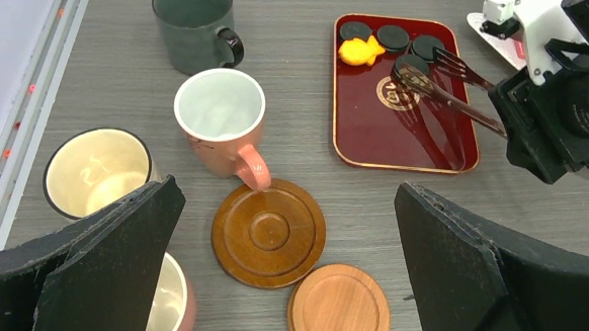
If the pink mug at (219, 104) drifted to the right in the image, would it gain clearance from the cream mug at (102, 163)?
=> yes
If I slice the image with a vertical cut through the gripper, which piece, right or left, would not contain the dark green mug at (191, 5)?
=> right
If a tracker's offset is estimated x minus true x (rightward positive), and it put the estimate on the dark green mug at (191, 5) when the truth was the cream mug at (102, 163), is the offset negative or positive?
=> positive
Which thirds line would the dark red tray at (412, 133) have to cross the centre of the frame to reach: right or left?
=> left
